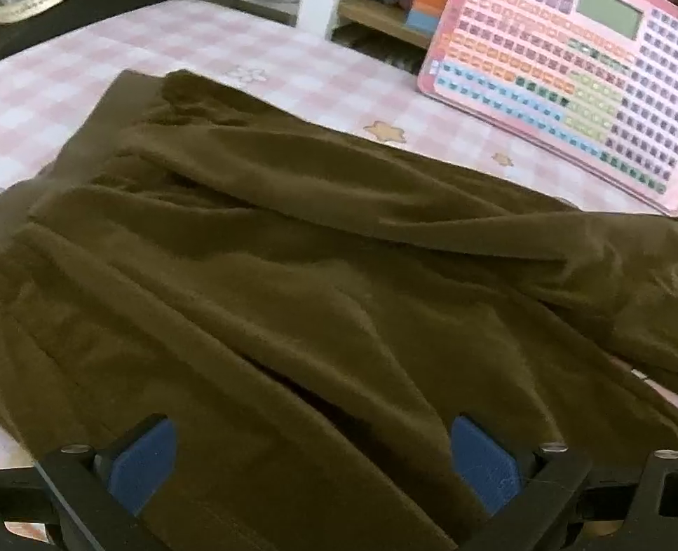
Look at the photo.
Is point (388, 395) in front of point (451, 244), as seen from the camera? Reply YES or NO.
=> YES
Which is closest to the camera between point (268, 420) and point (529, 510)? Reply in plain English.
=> Point (268, 420) and point (529, 510) differ in depth, and the closer of them is point (529, 510).
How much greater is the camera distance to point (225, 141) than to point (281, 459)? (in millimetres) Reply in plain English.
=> With point (281, 459) set to zero depth, point (225, 141) sits at 101mm.
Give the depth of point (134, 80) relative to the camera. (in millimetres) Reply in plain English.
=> As far as I can tell, point (134, 80) is 333mm from the camera.
